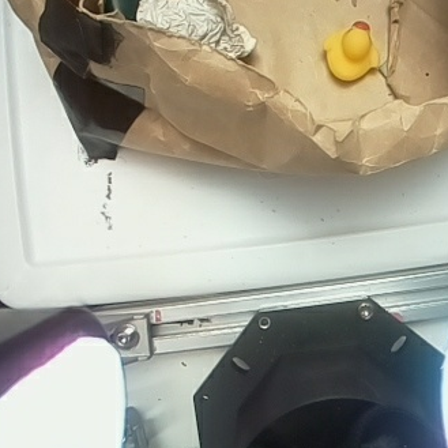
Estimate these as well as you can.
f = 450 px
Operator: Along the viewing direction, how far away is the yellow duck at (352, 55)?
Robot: 0.269 metres
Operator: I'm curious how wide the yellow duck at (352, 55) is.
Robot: 0.029 metres
